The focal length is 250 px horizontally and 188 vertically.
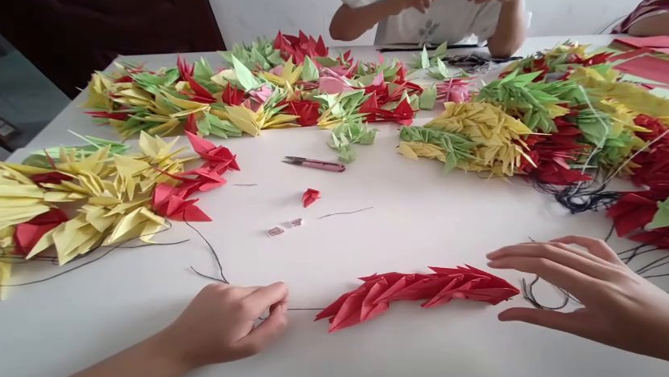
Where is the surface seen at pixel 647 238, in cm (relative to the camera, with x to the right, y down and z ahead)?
(39.4, 8.4, 30.3)

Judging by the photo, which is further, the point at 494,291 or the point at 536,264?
the point at 494,291

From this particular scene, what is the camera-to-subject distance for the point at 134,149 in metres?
0.465

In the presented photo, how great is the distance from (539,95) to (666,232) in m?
0.277

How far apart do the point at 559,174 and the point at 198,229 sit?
1.678 ft

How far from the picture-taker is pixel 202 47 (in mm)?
1386

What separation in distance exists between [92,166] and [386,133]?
488 mm

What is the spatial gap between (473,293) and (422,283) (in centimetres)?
5.1

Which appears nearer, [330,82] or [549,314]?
[549,314]

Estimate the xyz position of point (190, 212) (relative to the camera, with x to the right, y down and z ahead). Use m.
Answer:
(-0.197, 0.045, 0.347)

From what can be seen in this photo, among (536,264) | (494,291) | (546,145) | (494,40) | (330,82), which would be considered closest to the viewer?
(536,264)

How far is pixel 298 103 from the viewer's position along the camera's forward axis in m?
0.525

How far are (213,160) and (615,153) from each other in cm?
61.3

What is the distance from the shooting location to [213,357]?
178mm

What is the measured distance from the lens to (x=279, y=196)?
0.369m

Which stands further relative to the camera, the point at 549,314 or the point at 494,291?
the point at 494,291

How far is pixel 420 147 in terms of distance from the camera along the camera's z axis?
0.425 meters

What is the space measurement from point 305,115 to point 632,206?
1.751ft

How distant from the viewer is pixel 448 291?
0.225 metres

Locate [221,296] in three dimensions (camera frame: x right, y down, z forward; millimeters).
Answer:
(-97, 122, 204)

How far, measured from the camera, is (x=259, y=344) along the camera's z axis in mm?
187

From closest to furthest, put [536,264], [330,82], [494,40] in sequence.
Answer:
[536,264] → [330,82] → [494,40]

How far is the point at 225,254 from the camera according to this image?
0.970ft
